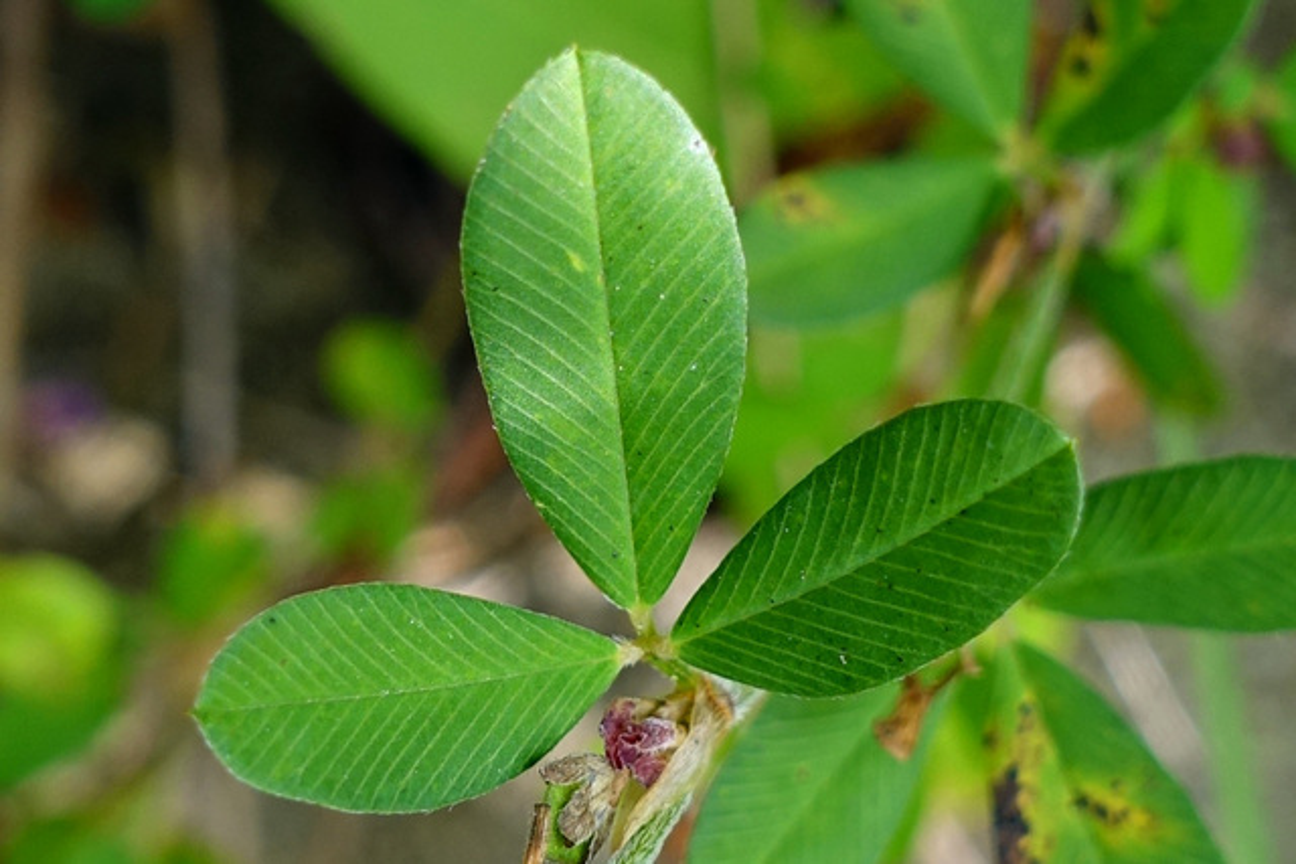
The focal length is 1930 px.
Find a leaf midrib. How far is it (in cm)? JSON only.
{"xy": [610, 332], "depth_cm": 5.3}
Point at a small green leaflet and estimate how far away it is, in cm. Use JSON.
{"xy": [608, 314], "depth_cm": 5.3}
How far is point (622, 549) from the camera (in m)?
0.05
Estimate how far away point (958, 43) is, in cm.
7.1
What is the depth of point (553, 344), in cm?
5.3
